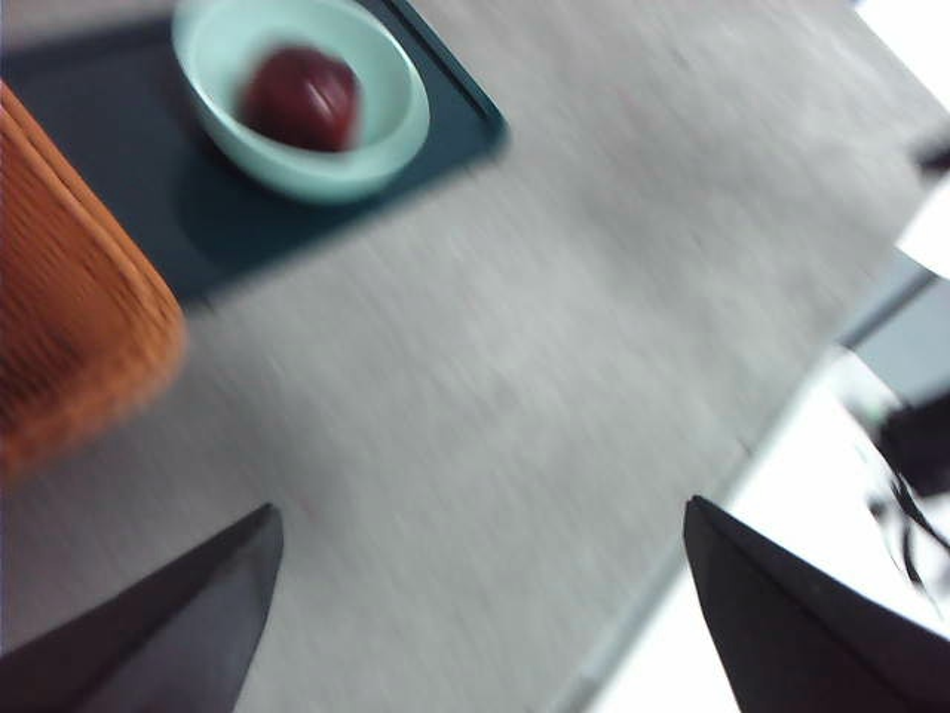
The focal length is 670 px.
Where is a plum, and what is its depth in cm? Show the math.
Pixel: (300, 100)
Endpoints: (252, 75), (357, 122)
Size in pixels = √((357 − 252)² + (122 − 75)²) = 115 px
Physical size ≈ 5.9 cm
Depth = focal length × physical size / size in pixels = 670 × 5.9 / 115 = 34.4 cm
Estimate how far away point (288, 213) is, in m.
0.373
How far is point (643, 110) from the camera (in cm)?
54.8
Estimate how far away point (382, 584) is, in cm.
31.4
